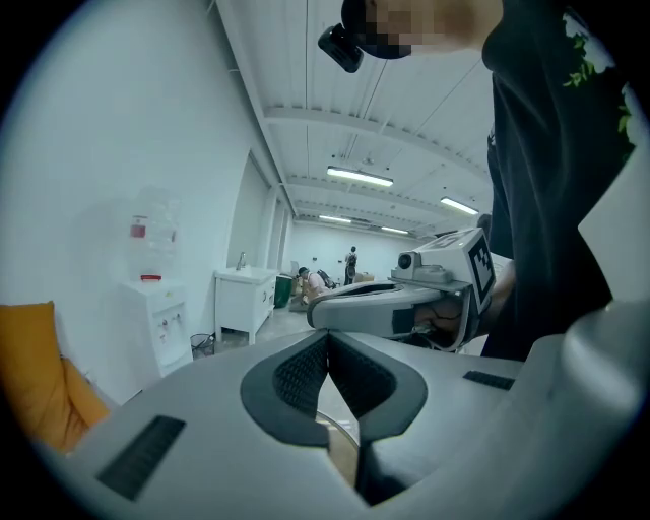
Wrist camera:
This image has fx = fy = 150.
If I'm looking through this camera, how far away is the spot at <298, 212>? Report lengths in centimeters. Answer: 476.5
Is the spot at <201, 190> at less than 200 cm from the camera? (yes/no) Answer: yes
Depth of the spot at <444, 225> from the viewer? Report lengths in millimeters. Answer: 4480
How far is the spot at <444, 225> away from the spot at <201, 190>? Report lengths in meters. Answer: 6.230
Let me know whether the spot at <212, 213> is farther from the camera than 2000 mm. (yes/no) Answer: no
